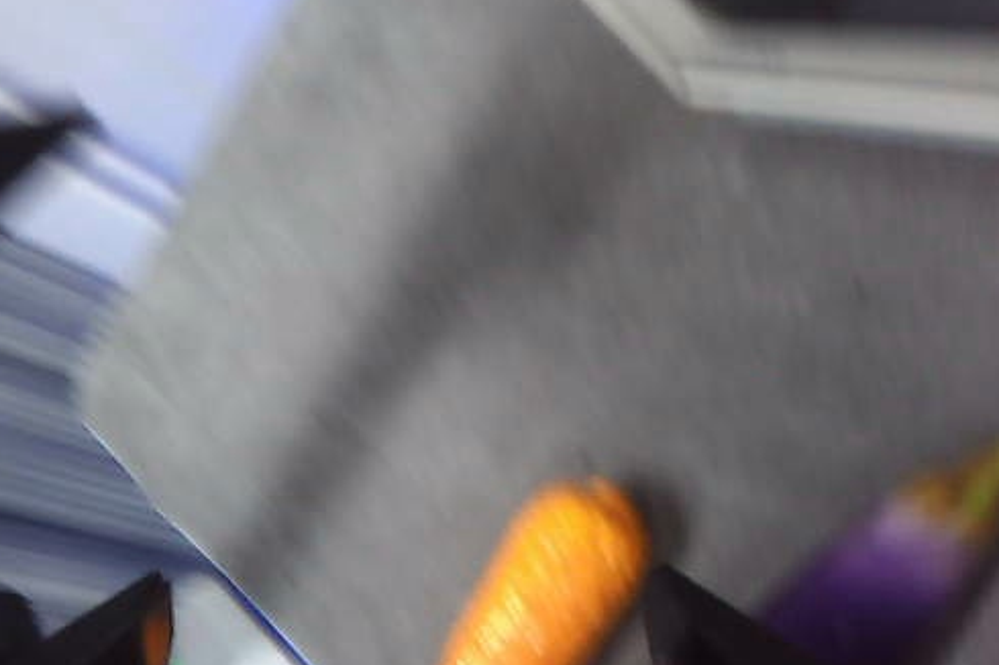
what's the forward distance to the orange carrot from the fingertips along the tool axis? 16.8 cm
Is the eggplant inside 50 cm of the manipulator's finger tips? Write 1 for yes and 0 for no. 1
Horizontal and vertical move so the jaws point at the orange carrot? right 4.1 cm; down 13.3 cm
